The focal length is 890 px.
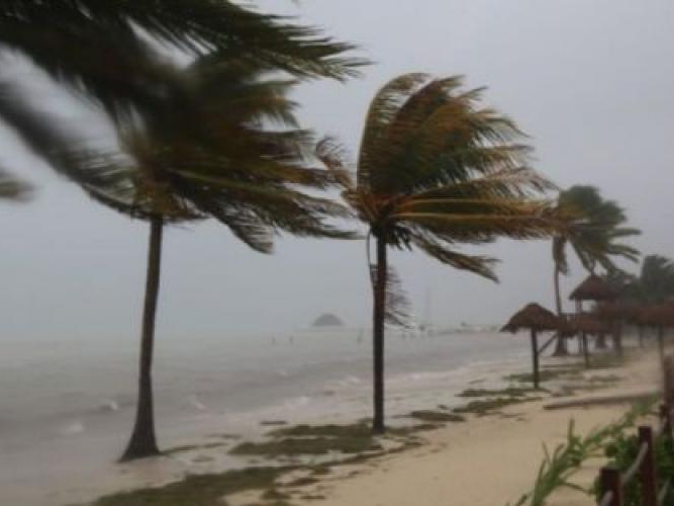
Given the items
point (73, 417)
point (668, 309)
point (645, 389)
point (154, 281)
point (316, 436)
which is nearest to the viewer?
point (154, 281)

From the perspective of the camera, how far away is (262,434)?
15966 mm

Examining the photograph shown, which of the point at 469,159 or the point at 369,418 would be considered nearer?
the point at 469,159

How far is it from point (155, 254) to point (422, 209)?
427 cm

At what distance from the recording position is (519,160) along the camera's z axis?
46.5 feet

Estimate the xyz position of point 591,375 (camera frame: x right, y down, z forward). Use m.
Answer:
(7.59, 3.66, 26.47)

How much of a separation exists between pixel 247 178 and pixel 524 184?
8.53m

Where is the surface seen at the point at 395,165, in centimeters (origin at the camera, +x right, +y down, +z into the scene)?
(92, -137, 1393)

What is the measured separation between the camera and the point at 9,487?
12049 mm

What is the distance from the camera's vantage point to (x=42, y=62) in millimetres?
3466

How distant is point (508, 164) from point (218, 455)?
6.37m

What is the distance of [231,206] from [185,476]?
4178mm

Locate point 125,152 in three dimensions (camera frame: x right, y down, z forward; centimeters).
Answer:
(-87, -41, 366)

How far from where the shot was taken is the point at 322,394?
27.9m

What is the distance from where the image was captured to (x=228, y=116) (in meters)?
3.70

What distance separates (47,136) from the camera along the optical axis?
3.40 metres

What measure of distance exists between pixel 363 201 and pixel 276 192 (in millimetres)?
7237

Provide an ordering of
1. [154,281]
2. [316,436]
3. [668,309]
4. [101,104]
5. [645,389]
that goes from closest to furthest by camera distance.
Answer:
[101,104] → [154,281] → [316,436] → [645,389] → [668,309]

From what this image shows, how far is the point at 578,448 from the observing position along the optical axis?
16.7 ft

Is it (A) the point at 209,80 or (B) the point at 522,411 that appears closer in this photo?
(A) the point at 209,80

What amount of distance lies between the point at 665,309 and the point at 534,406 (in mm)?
13972

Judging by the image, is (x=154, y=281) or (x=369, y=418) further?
(x=369, y=418)

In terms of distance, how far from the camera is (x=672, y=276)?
168 ft
